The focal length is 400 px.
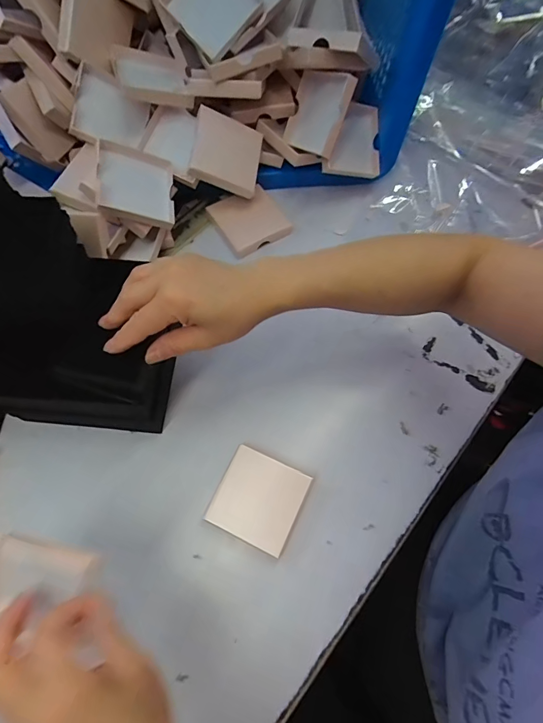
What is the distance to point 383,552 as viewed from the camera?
0.369 metres

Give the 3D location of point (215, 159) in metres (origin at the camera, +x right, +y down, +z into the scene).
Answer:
(-0.068, -0.243, 0.477)

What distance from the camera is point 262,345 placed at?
45.1 cm

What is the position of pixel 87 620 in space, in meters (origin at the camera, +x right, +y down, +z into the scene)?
(-0.113, 0.160, 0.243)

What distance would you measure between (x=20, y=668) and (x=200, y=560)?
6.64 inches

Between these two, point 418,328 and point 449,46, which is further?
point 449,46

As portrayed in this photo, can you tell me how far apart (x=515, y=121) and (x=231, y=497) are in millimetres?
577

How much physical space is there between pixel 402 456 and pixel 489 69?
535 millimetres

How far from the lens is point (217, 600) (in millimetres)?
353

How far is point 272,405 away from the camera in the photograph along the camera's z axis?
1.391ft

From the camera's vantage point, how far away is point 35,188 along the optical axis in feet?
1.576

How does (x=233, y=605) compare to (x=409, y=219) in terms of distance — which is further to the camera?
(x=409, y=219)

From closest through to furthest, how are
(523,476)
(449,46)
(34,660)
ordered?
(34,660)
(523,476)
(449,46)

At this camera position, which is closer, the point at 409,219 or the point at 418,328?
the point at 418,328

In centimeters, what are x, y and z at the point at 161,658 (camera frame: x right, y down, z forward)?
(-9.2, 25.0, 33.1)

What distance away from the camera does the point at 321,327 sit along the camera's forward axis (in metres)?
0.465

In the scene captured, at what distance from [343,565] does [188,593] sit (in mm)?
143

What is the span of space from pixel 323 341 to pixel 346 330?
1.19 inches

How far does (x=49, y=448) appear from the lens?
394mm

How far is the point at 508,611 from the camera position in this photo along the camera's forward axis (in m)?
0.236

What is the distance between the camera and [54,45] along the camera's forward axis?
422 millimetres

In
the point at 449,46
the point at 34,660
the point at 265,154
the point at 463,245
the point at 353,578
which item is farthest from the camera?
the point at 449,46

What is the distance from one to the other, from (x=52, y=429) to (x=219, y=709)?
29.1 cm
